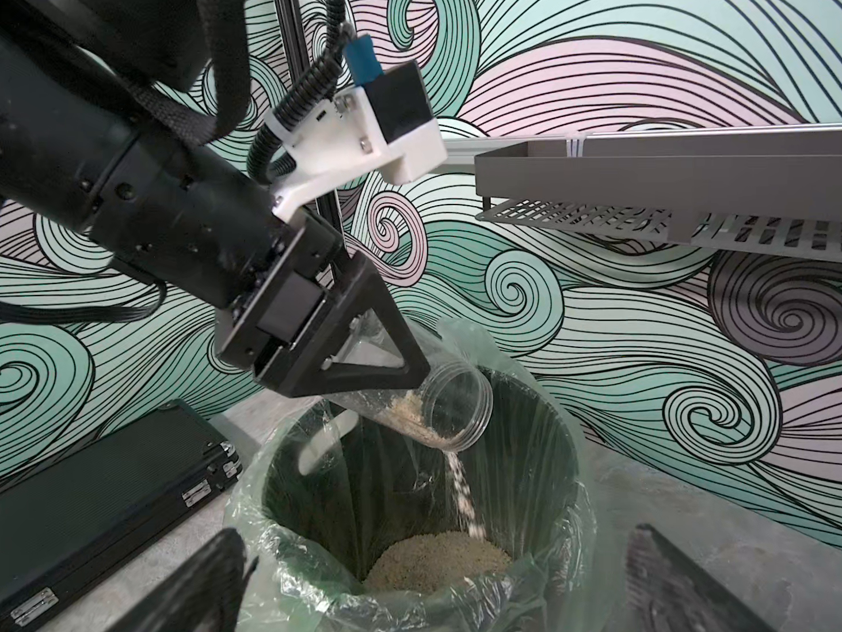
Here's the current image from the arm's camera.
lateral delta fingertips to the thin stream at (461, 492)

right by 34 millimeters

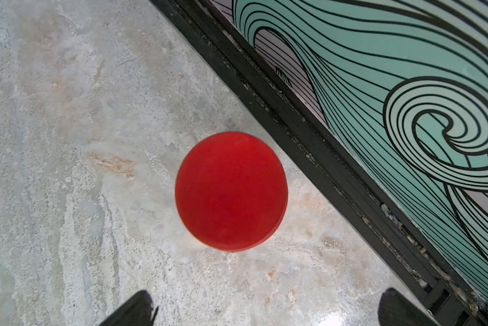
lateral delta fingertips to the red lid at (231, 191)

left by 19 millimeters

